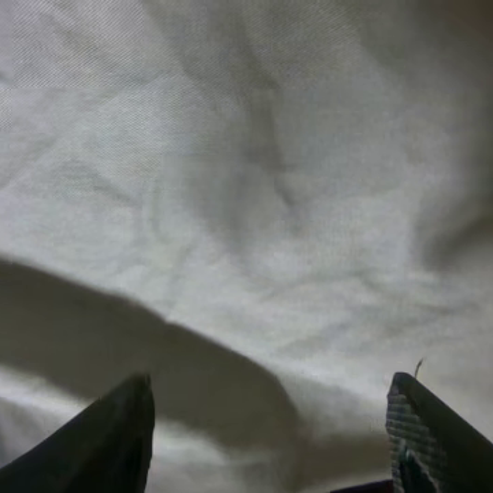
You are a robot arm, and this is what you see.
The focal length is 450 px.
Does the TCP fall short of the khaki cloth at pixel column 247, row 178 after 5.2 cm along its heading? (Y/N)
N
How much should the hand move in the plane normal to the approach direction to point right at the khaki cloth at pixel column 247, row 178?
0.6 cm left and 4.2 cm up
